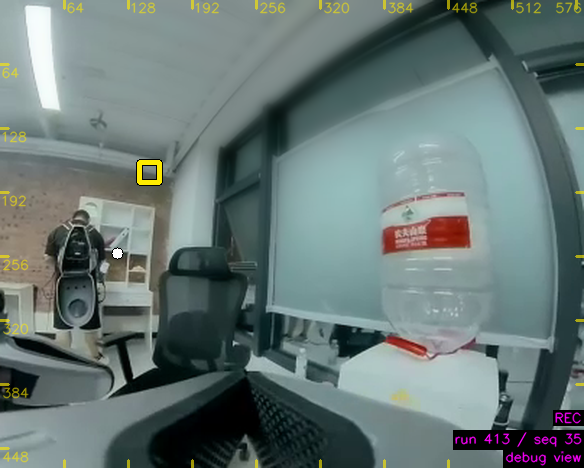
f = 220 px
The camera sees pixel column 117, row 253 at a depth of 7.4 ft.
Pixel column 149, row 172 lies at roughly 9.0 ft from the camera.
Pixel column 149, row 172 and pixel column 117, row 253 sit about 4.2 ft from each other.
